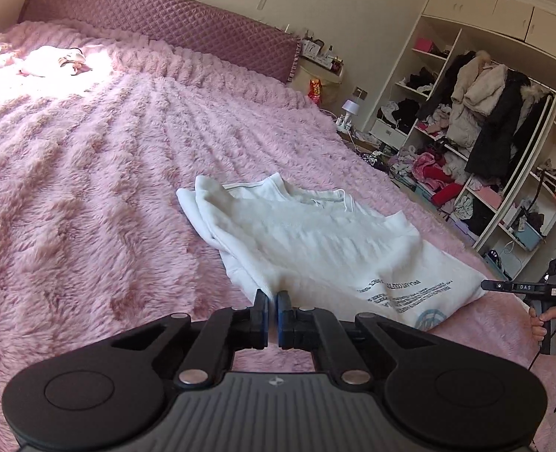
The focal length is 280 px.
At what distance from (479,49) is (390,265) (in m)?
2.939

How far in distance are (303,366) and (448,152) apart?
2497mm

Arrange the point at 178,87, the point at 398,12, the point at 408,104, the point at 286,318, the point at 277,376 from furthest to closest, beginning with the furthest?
the point at 408,104, the point at 398,12, the point at 178,87, the point at 286,318, the point at 277,376

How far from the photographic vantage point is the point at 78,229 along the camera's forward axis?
217 mm

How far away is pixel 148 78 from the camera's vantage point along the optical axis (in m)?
0.977

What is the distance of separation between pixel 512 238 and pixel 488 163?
648 millimetres

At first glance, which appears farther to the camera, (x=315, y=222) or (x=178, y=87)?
(x=178, y=87)

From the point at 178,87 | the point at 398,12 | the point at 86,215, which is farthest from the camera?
the point at 398,12

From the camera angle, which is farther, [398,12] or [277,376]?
[398,12]

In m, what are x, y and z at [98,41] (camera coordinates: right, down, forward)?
(-0.967, -1.009, 1.009)

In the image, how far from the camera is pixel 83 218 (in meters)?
0.230

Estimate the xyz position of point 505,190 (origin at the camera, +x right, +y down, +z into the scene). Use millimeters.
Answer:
(1692, -271, 1532)

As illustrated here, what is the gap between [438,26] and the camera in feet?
6.451

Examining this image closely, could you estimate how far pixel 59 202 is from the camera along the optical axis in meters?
0.217

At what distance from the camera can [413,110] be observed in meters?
2.429

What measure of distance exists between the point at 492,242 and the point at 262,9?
2582 millimetres

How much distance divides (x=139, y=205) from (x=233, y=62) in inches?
66.31

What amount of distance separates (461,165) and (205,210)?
91.56 inches

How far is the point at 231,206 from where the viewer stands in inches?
14.25

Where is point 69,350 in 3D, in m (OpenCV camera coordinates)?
(-0.139, 0.082, 0.131)

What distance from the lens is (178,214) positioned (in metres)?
0.303

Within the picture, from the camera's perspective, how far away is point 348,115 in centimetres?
156.8

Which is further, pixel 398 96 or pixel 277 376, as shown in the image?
pixel 398 96
